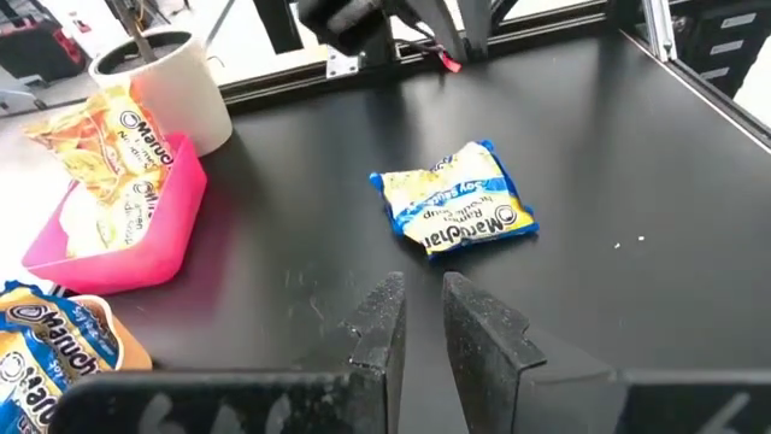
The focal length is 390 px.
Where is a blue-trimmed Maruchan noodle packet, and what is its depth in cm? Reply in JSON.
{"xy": [455, 209], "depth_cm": 34.1}
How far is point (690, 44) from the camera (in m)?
0.593
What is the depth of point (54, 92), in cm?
289.9
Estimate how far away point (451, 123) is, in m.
0.484
